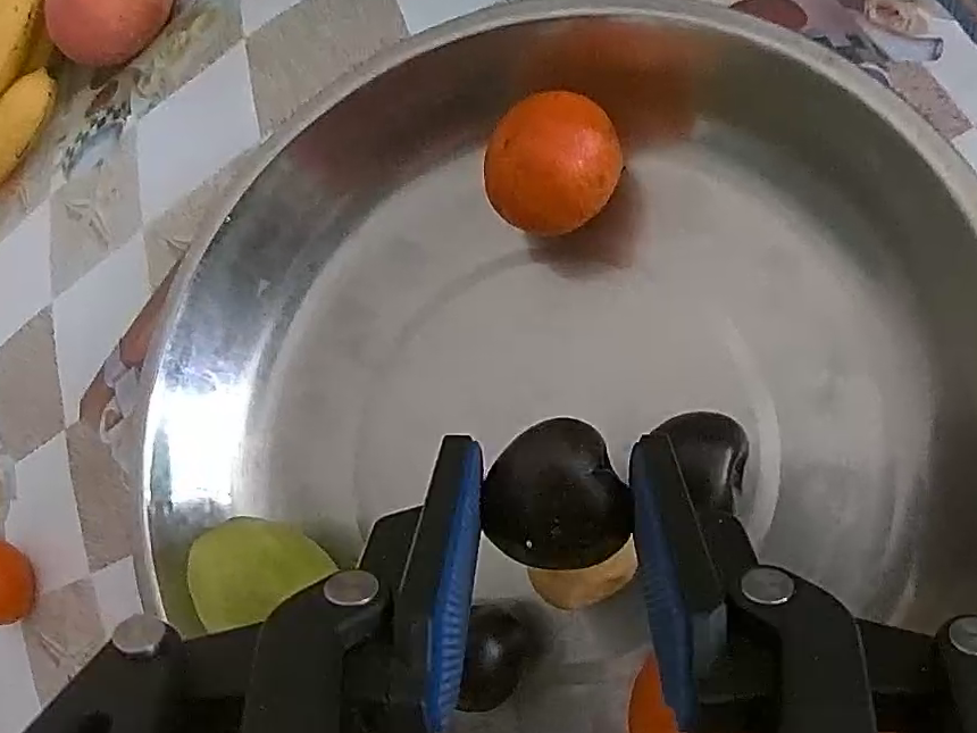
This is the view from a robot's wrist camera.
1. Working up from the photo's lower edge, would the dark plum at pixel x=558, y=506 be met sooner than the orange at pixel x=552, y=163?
Yes.
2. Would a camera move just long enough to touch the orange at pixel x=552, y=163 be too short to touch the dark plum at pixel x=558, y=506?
No.
